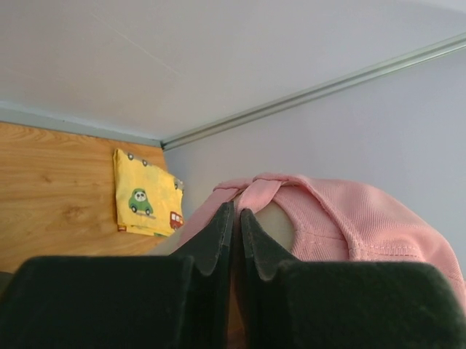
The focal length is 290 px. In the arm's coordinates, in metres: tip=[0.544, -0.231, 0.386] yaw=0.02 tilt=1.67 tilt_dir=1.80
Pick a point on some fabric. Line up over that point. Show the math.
Fabric: pixel (344, 219)
Where the gripper would land: left of the picture
Offset right in the picture: about 0.031 m
Offset up in the picture: about 0.003 m
Picture right, in the arm's axes = (cos(yaw), sin(yaw)) = (cos(0.02), sin(0.02)) = (1.000, 0.020)
Picture up, in the arm's axes = (-sin(yaw), cos(yaw)) = (-0.020, 1.000)
Move = offset right * picture right + offset up * picture up = 0.031 * (1.000, 0.020) + 0.003 * (-0.020, 1.000) = (0.031, 0.004) m
Goal = tip + move = (0.544, -0.231) + (0.031, 0.004) = (0.575, -0.227) m
Distance to move = sqrt(0.031^2 + 0.004^2) = 0.031 m
Lined up before the move (within 0.02 m)? 0.031 >= 0.02, so no
